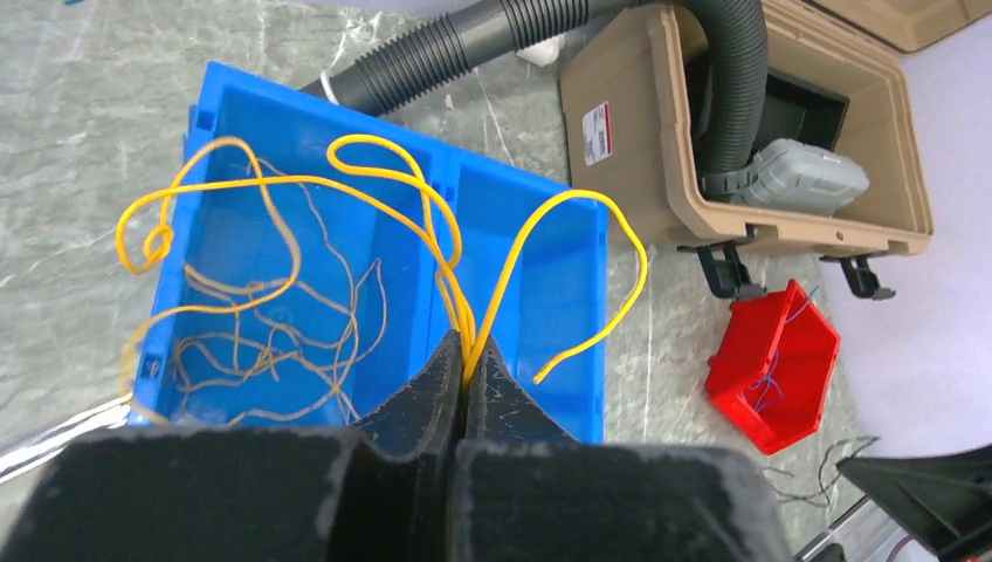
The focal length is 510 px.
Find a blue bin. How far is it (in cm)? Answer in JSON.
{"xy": [228, 242], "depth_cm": 37.0}
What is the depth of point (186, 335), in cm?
34.6
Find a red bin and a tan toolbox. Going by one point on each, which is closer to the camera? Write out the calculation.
Red bin: pixel (790, 357), depth ~ 67.3 cm
Tan toolbox: pixel (838, 40), depth ~ 56.0 cm
Compare the depths: 56.0 < 67.3
Closer: tan toolbox
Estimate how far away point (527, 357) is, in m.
0.47
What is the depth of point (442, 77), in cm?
38.1
